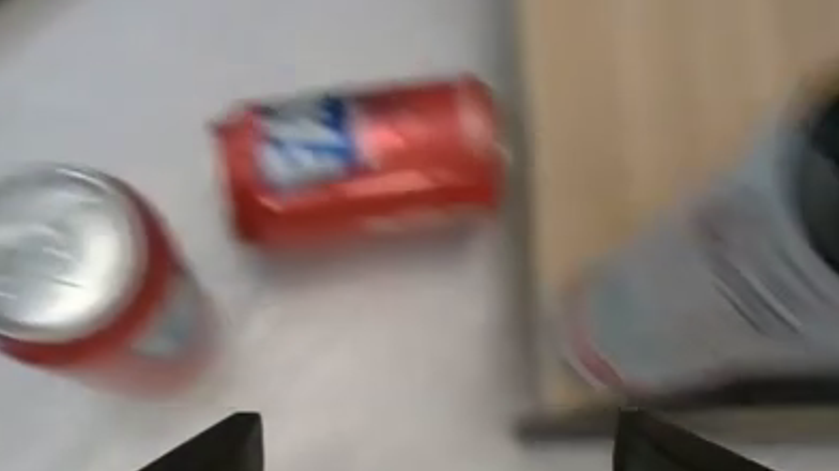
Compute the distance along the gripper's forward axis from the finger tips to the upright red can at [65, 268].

Approximately 3.7 in

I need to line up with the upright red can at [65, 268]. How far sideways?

3.9 in left

